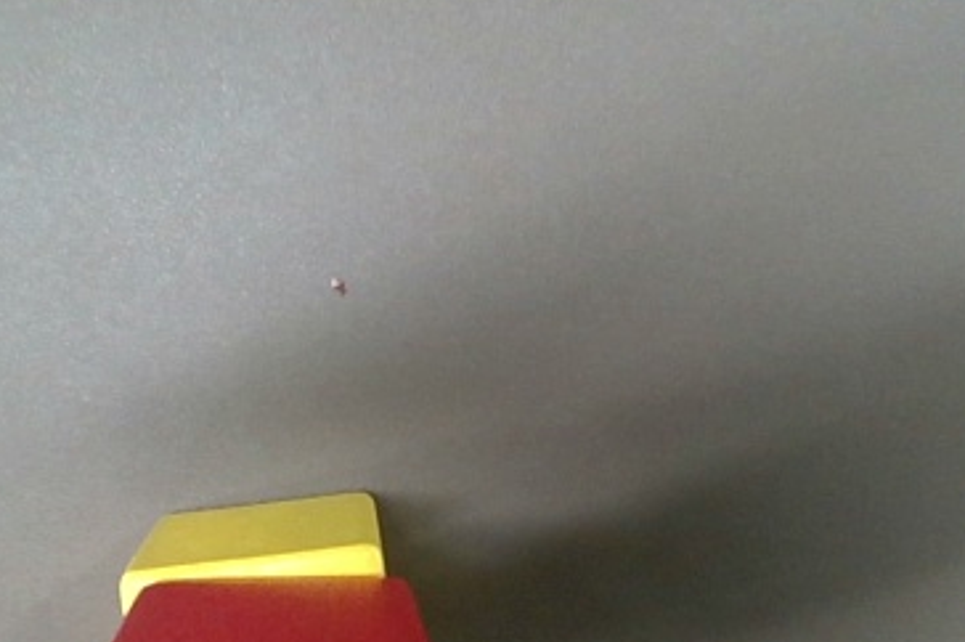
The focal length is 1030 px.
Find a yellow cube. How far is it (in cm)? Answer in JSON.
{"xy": [303, 534], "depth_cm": 20.9}
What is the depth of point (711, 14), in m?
0.22
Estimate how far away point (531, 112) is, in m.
0.23
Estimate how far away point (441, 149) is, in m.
0.23
